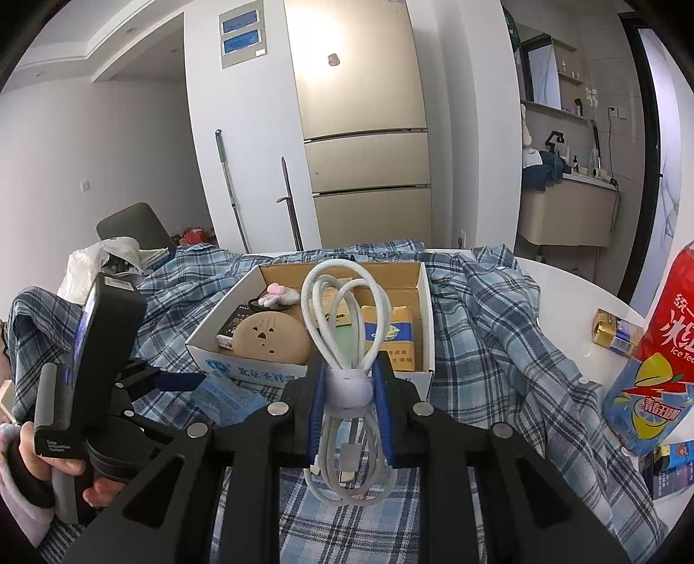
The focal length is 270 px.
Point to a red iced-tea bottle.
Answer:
(655, 369)

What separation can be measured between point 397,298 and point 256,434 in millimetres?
290

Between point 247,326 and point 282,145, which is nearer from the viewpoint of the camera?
point 247,326

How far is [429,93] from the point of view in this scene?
121.9cm

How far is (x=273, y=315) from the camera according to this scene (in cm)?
28.8

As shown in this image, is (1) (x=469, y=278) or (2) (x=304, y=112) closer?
(1) (x=469, y=278)

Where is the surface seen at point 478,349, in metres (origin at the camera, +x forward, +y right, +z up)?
(0.239, 0.132, -0.059)

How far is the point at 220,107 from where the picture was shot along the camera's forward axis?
1319mm

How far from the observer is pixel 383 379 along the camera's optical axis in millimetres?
102

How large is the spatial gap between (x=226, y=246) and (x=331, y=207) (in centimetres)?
111.4

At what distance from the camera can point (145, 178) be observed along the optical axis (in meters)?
2.160

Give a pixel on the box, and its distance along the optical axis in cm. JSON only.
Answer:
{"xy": [243, 369], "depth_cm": 22.8}

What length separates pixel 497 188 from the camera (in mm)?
1069

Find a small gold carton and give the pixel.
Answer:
(616, 332)

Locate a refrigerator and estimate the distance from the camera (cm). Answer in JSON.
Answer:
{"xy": [365, 130], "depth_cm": 95.5}

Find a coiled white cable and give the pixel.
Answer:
(347,330)

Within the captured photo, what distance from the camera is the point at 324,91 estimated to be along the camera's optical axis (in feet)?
2.866

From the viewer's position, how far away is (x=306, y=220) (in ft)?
5.617

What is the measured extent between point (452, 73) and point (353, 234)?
3.602ft

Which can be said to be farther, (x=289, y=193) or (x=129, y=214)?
(x=289, y=193)

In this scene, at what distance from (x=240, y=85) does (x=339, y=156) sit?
1.009m

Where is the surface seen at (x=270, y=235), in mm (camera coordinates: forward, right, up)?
(1800, -533, 382)
